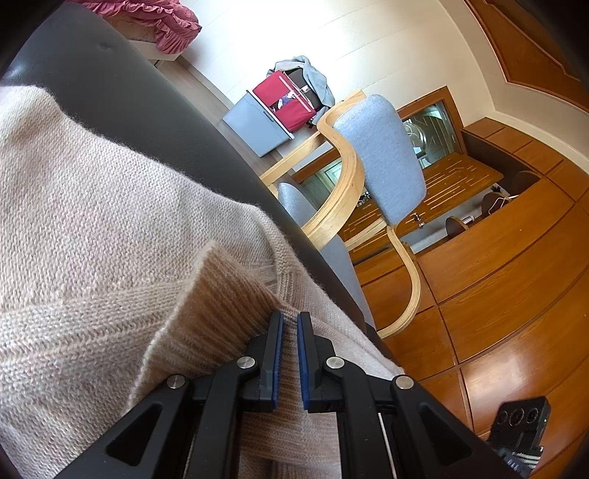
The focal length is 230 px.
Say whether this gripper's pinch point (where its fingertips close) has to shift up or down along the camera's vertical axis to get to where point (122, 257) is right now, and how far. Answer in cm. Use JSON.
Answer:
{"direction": "up", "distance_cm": 3.5}

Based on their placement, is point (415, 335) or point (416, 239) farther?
point (416, 239)

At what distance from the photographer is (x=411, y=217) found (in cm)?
198.3

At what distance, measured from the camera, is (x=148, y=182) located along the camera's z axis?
0.100 m

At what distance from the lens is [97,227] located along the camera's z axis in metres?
0.068

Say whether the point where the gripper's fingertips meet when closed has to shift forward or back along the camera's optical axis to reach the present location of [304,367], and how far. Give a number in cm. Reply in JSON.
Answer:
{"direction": "back", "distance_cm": 5.0}

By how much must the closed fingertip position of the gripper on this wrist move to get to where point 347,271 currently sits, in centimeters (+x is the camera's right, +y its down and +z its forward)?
(16.7, 0.6, 48.5)

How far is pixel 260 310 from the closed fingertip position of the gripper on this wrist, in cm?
2.5

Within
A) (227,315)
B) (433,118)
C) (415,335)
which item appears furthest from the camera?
(433,118)

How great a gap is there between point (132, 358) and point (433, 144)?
3.283 meters

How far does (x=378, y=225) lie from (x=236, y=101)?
196.5 centimetres

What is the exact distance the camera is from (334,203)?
0.336 m

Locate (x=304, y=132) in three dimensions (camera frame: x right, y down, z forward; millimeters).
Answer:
(176, -1278, 2085)

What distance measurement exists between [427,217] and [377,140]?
163.8cm

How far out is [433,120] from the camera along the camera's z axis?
78.74 inches

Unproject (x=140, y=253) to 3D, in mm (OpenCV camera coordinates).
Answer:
(-64, -2, 85)

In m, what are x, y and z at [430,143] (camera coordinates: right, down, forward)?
(1.848, -1.470, 2.238)

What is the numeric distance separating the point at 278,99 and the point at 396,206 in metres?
1.418

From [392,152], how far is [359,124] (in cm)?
16.3

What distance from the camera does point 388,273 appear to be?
1517 mm

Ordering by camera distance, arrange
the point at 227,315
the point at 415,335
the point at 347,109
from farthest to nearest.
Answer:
the point at 415,335, the point at 347,109, the point at 227,315

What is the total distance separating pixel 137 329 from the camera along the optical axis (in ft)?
0.225

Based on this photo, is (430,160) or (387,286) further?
(430,160)

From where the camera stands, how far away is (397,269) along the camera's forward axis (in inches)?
58.57

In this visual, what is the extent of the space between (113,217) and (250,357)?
0.084 m

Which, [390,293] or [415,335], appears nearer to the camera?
[415,335]

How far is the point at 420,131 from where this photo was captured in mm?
2162
